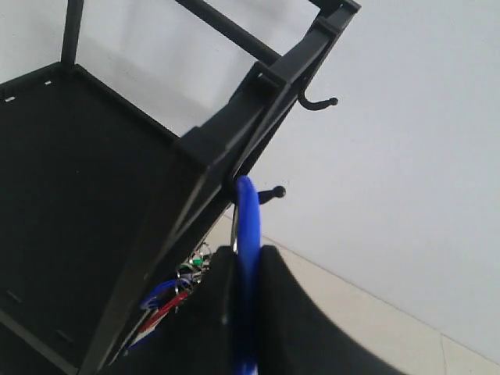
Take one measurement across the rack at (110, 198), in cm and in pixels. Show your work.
True size ≈ 24.6 cm
Edges: (53, 63), (221, 213)
Size in the image = √((221 - 53)² + (213 - 63)²) = 225 px
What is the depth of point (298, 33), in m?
0.420
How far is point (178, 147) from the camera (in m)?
0.107
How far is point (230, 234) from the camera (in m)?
0.597
